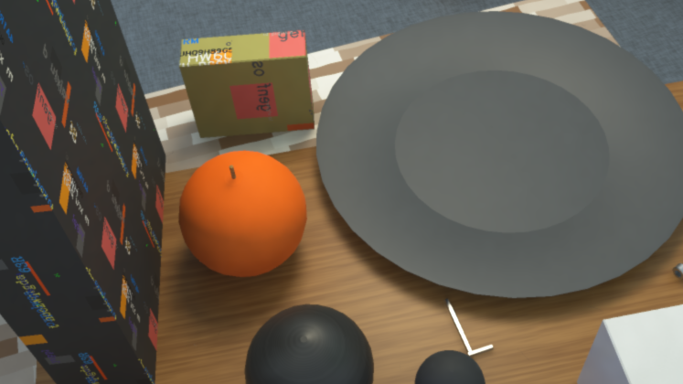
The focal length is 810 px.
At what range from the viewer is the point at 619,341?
1.324ft

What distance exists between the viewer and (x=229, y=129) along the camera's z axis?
60.0 centimetres

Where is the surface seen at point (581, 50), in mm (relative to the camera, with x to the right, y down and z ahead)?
(186, -109, 623)

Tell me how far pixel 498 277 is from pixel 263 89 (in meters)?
0.208

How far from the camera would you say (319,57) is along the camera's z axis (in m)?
0.653

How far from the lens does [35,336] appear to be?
42.4 cm

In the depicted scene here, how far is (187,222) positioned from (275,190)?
5.6cm

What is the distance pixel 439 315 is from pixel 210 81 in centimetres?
22.2

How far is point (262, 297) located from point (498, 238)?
0.519 ft

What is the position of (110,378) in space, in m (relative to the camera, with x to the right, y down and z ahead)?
(-0.133, 0.107, 0.470)

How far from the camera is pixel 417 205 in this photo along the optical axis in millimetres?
550

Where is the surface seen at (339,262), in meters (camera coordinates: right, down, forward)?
(-0.001, 0.046, 0.533)

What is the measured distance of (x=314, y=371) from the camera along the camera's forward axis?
0.415 meters

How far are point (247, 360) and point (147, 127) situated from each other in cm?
18.8

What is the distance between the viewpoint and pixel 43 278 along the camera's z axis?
15.08 inches

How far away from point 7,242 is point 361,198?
248mm

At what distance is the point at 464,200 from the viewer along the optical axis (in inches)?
21.76

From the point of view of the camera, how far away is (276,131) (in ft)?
1.982
